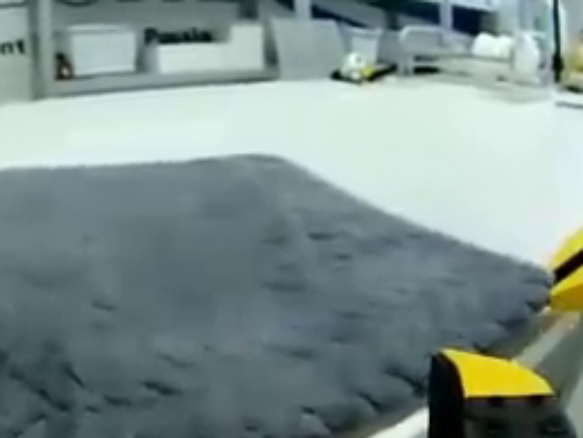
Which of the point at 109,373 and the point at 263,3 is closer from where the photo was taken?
the point at 109,373

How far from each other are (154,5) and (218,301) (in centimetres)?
300.5

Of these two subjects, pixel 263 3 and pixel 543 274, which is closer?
pixel 543 274

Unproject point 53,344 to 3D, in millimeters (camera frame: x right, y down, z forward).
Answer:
(-90, 52, 168)

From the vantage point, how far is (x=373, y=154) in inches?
21.99

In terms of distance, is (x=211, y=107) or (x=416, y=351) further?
(x=211, y=107)

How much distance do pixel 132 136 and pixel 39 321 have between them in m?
0.496

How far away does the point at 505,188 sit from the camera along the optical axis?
44.3cm

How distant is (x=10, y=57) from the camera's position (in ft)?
7.618

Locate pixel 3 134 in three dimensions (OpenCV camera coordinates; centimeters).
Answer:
(-43.7, -12.4, 63.0)

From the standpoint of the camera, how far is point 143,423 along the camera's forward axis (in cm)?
13.9

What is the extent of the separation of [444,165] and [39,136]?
55.2 centimetres

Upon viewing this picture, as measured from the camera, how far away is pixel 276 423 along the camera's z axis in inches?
5.83

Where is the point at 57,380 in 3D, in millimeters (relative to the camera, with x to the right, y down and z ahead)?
(-78, 60, 149)

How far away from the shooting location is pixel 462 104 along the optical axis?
1025mm

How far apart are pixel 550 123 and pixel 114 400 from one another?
93.2 centimetres

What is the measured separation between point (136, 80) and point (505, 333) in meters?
2.481

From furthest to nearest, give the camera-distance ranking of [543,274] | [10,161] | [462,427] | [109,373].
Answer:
[10,161] → [543,274] → [109,373] → [462,427]

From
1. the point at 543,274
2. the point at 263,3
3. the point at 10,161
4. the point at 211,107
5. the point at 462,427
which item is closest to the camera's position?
the point at 462,427

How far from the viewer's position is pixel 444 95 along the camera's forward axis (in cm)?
115.4

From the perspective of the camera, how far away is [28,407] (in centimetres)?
13.2

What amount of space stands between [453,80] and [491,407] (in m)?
1.646

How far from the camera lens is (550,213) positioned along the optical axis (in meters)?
0.379
